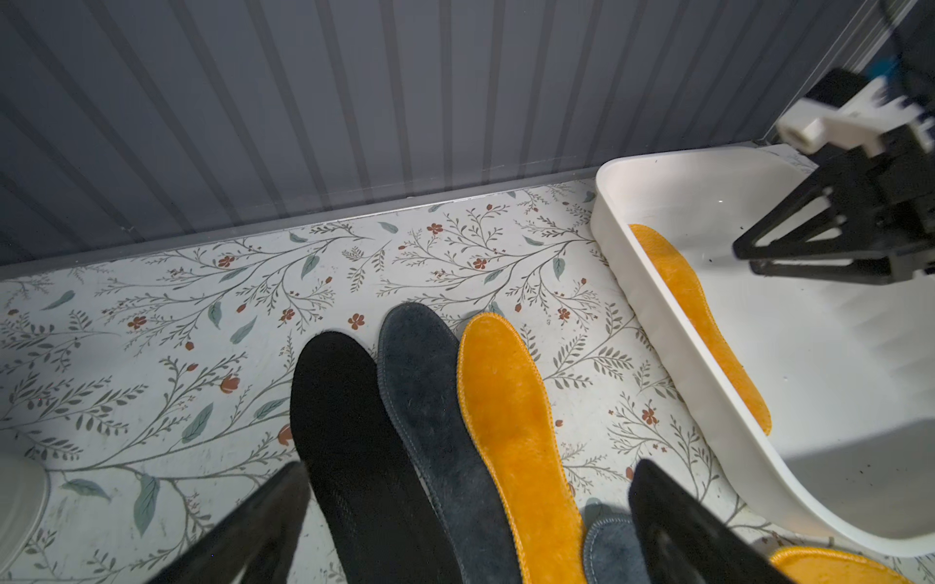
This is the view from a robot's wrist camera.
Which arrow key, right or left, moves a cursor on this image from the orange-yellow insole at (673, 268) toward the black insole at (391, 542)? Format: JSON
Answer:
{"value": "left"}
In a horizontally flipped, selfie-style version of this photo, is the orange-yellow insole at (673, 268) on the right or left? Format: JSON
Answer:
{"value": "left"}
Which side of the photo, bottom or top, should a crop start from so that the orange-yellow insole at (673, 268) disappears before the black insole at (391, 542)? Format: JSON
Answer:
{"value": "top"}
